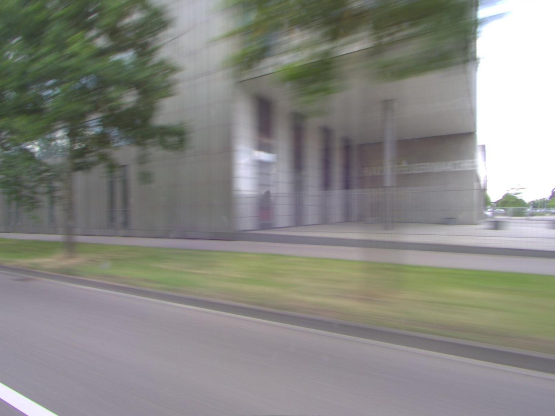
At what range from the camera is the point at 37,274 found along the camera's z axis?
8.83m

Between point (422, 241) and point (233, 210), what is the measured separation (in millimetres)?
8267

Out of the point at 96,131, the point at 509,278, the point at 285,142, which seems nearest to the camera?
the point at 509,278

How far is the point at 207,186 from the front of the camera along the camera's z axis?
16.9 metres

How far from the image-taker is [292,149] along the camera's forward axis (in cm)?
2049

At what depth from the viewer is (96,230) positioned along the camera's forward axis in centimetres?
2194

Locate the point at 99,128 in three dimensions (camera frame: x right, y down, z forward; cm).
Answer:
(-599, -256, 1147)

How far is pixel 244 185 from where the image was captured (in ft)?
54.2

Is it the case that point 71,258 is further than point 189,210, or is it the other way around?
point 189,210

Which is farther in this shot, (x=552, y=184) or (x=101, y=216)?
(x=101, y=216)

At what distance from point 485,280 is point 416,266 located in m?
1.63

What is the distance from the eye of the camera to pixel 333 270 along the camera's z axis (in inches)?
333

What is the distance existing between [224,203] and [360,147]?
18799 mm

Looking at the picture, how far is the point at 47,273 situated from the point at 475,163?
92.5 ft

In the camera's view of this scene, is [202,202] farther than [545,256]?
Yes

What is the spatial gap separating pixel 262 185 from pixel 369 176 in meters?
16.0

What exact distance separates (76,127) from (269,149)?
9.28 metres

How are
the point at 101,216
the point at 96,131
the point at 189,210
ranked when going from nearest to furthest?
the point at 96,131 → the point at 189,210 → the point at 101,216

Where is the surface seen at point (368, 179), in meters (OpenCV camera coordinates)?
(8.29, -2.52, 30.93)

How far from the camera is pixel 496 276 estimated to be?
732 cm

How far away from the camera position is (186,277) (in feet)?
25.5

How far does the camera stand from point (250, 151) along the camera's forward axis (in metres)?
16.9

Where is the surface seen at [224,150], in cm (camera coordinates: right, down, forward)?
(-251, -261, 1629)
